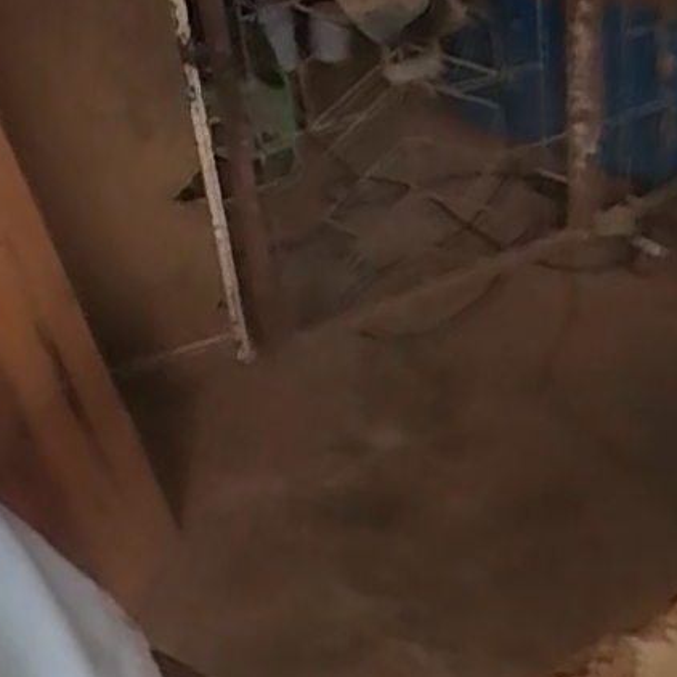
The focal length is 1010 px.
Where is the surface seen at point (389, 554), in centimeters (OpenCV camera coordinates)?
(9.0, 39.3, 192.2)

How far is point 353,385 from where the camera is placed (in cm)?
218.9

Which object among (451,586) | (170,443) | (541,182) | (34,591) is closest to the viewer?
(34,591)

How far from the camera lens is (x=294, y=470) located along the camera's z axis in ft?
6.78

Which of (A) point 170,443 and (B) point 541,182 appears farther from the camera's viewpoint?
(B) point 541,182

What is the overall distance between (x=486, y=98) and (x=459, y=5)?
264 millimetres

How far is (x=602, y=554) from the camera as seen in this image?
187.4 centimetres

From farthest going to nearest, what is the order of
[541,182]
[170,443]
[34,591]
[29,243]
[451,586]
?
[541,182], [170,443], [451,586], [29,243], [34,591]

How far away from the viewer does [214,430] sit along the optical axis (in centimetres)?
209.9

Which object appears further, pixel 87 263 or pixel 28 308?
pixel 87 263

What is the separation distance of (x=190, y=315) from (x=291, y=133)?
856 millimetres

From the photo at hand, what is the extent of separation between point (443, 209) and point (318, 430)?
92.6cm

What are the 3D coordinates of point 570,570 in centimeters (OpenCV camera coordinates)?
(40.2, 40.2, 186.6)

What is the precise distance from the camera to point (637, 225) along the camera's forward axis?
2.40m

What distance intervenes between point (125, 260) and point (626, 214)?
3.798ft

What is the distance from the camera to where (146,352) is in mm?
2114

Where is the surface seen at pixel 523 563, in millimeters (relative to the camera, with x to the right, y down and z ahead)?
(328, 400, 1900)

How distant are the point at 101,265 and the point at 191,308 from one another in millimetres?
207

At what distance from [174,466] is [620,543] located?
86.1 cm

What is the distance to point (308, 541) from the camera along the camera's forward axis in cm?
197.8

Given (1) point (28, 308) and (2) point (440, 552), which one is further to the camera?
(2) point (440, 552)

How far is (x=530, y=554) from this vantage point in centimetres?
191.1

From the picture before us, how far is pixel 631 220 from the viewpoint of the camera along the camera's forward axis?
2.40m
